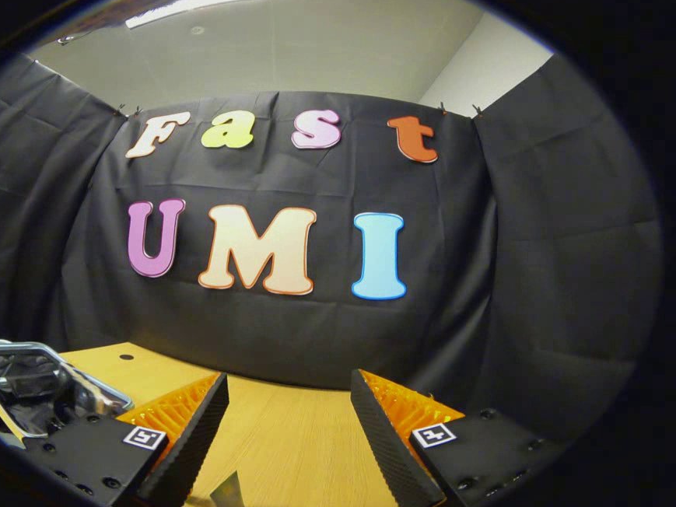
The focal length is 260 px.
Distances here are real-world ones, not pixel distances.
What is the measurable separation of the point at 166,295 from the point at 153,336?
0.206 m

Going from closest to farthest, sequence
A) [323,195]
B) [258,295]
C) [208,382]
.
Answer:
[208,382] < [258,295] < [323,195]

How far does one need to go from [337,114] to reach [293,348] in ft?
3.508

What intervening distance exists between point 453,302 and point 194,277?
0.913m

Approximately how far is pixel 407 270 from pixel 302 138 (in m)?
0.694

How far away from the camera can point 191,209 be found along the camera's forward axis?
765 millimetres

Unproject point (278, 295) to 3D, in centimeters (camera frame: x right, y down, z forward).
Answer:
(-18.2, 15.0, 74.8)

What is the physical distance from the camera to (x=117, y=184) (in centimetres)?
75.4

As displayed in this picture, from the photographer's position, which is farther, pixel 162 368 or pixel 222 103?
pixel 222 103

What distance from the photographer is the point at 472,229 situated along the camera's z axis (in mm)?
882

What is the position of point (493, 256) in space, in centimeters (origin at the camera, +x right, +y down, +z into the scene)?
(63.9, 0.7, 87.1)

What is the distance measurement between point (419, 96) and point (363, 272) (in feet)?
8.418

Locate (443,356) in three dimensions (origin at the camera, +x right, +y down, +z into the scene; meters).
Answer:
(0.416, 0.423, 0.805)

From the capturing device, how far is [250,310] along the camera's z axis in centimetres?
72.9

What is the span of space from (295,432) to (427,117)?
1438 mm

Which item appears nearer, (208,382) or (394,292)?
(208,382)

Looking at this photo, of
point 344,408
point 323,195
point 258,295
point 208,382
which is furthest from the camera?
point 323,195

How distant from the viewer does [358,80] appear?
1928 millimetres

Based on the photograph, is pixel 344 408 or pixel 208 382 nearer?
pixel 208 382

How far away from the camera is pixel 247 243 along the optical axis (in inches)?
30.10

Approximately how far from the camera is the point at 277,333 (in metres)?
0.727

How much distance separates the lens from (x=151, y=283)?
69.8cm

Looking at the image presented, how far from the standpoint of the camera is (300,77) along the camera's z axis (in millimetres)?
1854
